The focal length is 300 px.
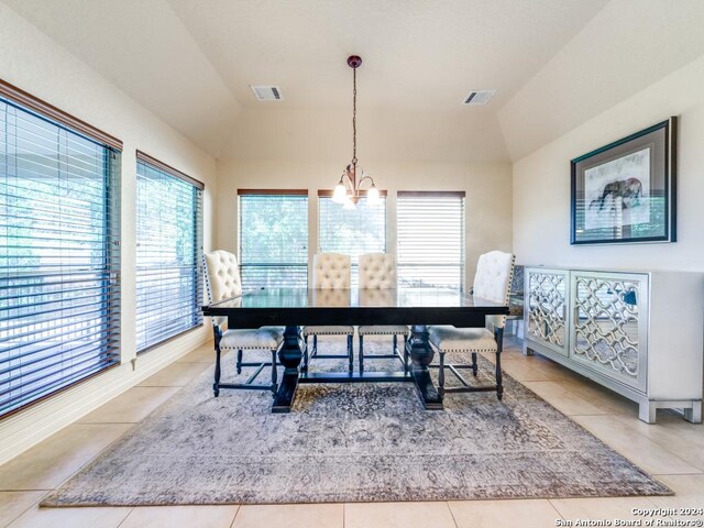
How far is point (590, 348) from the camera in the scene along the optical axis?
248cm

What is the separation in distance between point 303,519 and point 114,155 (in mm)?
2870

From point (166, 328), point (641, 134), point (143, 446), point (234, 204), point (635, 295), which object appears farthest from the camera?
point (234, 204)

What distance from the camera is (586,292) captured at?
99.2 inches

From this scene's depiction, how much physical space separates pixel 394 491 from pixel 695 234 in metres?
2.65

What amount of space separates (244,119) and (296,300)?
2.80 metres

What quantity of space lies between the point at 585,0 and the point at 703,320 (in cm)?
233

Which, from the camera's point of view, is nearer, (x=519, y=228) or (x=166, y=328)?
(x=166, y=328)

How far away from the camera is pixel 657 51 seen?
7.22 ft

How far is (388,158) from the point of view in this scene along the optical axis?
168 inches

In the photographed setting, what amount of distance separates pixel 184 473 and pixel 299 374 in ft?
3.67

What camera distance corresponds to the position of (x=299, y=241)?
14.1 feet

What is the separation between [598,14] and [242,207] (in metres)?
4.08

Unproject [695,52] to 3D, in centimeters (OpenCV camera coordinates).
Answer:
(234, -144, 206)

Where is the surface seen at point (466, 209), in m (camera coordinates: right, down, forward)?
(1.66, -0.79, 4.38)

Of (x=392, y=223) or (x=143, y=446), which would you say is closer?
(x=143, y=446)

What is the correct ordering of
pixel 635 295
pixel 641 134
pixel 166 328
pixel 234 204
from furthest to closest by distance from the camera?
pixel 234 204
pixel 166 328
pixel 641 134
pixel 635 295

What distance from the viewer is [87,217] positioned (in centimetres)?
225

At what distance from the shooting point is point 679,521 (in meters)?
1.28

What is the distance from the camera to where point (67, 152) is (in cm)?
208

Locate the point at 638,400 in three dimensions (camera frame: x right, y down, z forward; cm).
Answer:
(195, 93, 207)

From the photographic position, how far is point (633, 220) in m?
2.59

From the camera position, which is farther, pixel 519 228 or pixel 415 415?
pixel 519 228
